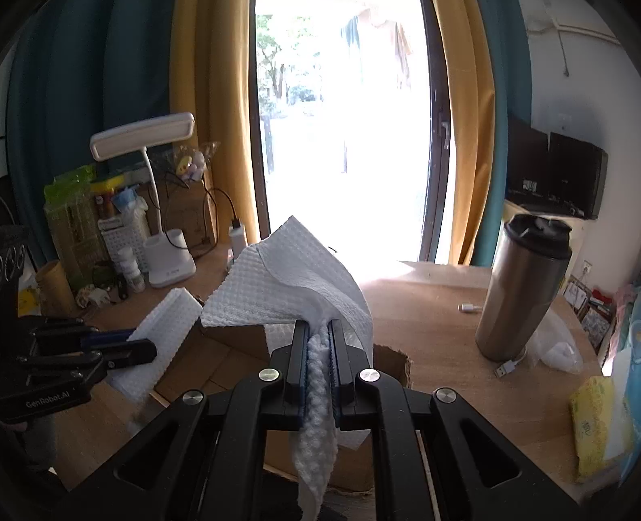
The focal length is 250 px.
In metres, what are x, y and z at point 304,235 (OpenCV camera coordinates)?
(-0.010, -0.015, 0.145)

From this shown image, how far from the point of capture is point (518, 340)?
20.3 centimetres

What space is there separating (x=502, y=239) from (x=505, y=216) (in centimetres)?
96.6

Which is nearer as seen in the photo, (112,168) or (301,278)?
(301,278)

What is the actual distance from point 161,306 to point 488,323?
0.326 meters

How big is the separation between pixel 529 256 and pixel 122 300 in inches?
23.76

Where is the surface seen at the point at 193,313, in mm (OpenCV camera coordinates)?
(-98, 41, 172)

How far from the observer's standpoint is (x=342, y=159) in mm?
1143

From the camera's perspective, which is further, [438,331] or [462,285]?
[462,285]

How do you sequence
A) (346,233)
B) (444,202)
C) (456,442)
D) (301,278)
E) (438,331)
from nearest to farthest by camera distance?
(456,442), (301,278), (438,331), (444,202), (346,233)

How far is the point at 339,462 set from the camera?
0.530ft

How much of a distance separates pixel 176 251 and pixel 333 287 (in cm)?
42.1

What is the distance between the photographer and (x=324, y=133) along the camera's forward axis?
108.9 centimetres

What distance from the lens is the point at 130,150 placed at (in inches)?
9.60

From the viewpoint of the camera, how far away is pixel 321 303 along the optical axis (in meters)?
0.121

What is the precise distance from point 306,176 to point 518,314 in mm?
1154

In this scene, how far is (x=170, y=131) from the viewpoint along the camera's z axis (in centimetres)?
26.3

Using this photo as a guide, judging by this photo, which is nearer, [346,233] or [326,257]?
[326,257]

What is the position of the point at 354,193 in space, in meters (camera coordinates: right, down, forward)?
(0.172, -0.342, 1.228)

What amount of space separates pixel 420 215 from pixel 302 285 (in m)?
1.221

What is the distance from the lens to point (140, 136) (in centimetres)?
23.5

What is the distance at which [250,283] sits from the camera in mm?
132

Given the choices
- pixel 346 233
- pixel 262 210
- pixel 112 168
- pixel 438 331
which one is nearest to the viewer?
pixel 438 331
